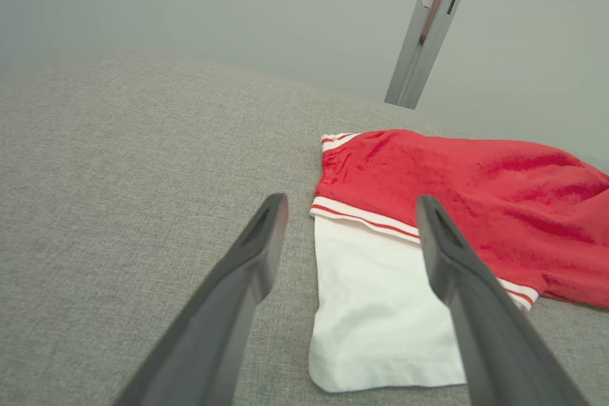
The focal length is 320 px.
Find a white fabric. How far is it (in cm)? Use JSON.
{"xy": [384, 344], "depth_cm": 16.5}
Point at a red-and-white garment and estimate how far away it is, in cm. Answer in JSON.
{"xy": [591, 239], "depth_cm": 26.0}
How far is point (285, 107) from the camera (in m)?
0.346
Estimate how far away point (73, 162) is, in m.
0.220
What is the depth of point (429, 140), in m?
0.294
